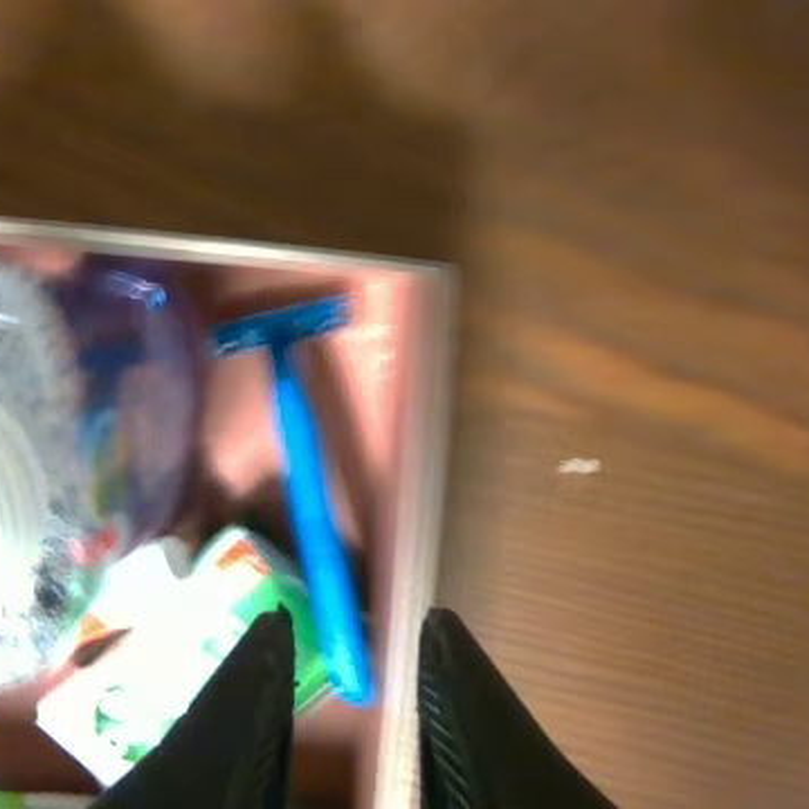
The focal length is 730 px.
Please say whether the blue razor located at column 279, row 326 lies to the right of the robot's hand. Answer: no
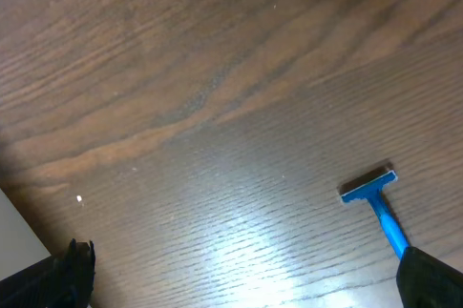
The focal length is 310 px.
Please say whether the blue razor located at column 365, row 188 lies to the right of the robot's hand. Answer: yes
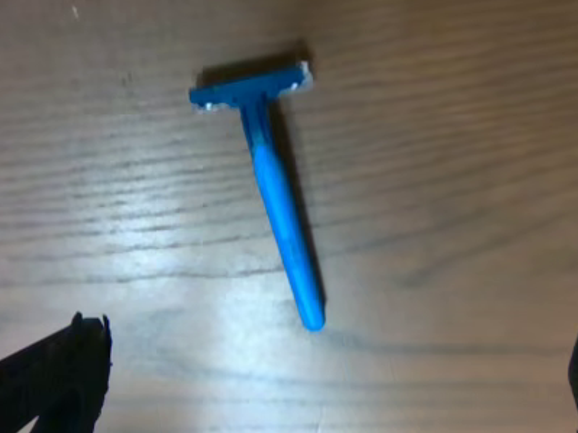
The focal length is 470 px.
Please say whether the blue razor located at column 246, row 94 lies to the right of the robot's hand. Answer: no
